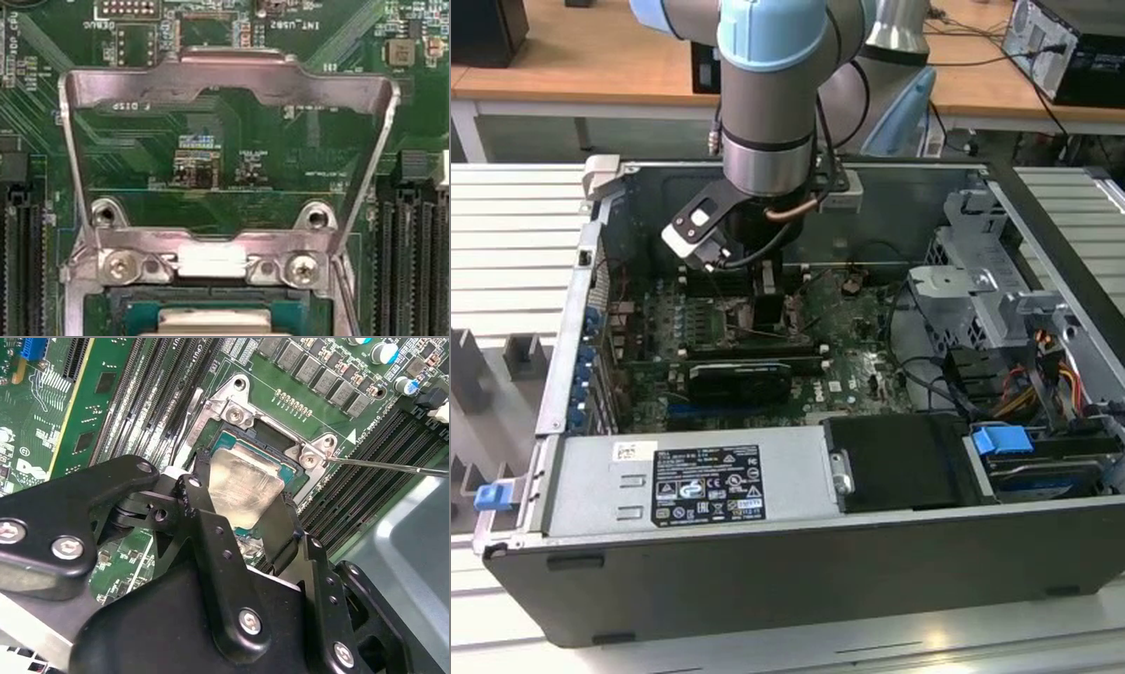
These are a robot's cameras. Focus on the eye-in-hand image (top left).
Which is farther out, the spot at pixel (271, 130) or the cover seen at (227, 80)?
The spot at pixel (271, 130) is further.
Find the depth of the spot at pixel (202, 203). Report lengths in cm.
The camera is 16 cm from the spot at pixel (202, 203).
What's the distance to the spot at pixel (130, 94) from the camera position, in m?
Approximately 0.11 m.
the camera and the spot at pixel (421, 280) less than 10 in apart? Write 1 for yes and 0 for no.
1
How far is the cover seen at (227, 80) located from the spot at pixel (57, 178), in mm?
Around 71 mm, point to point.
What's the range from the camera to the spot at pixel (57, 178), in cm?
Estimated at 16 cm.
